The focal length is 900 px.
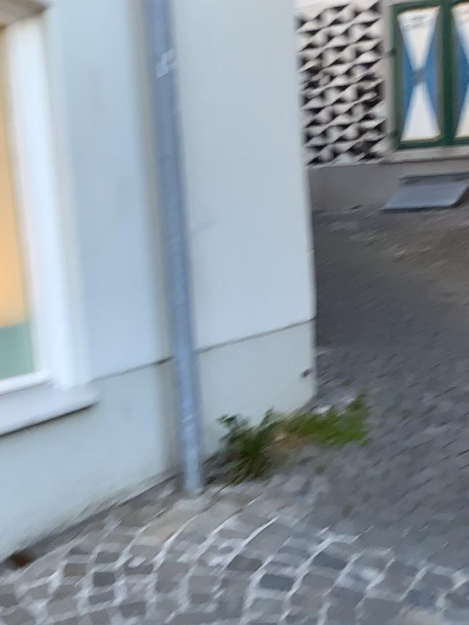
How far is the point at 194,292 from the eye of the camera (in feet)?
10.3

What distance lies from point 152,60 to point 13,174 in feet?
1.97

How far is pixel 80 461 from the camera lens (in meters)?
2.81

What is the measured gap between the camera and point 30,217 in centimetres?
273

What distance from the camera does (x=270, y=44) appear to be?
136 inches

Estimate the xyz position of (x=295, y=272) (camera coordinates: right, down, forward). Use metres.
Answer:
(0.24, -0.16, 3.54)

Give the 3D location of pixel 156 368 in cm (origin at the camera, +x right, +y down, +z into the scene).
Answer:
(-27, 19, 307)

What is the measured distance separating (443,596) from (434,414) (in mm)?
1356

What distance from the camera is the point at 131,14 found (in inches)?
110

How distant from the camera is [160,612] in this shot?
2291mm

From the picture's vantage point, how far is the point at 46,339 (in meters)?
2.74

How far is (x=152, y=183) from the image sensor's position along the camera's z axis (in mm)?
2978

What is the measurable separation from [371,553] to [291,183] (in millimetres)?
1548

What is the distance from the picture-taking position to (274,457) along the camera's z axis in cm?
328

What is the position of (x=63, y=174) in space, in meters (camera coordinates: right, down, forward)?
(-0.51, -0.41, 2.72)

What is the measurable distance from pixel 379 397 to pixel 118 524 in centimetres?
142
